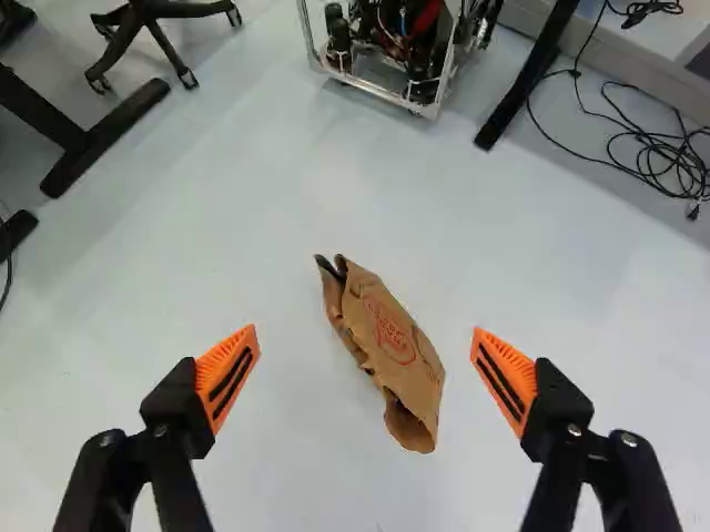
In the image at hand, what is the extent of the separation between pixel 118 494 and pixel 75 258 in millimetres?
1147

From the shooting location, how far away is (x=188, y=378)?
0.128 metres

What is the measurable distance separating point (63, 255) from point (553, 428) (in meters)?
1.312

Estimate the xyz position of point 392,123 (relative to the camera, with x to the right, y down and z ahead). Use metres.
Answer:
(0.098, -0.559, 0.952)

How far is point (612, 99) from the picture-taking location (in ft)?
3.186

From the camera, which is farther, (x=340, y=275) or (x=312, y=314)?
(x=312, y=314)

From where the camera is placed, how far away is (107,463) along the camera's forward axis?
3.52 inches

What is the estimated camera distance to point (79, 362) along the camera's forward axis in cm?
75.3

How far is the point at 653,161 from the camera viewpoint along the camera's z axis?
0.894m

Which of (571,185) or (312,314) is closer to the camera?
(312,314)

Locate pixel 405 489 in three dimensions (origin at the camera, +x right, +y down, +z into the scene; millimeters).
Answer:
(102, 539, 665)

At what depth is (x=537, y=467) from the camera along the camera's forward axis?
670 millimetres

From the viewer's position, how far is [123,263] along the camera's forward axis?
833mm

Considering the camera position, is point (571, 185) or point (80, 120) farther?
point (80, 120)

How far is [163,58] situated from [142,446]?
1.574 meters

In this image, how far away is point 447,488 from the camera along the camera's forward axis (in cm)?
66.4

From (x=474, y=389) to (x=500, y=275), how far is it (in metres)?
0.344

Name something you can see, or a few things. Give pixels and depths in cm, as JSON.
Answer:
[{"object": "brown paper bag", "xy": [391, 347], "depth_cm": 53.6}]
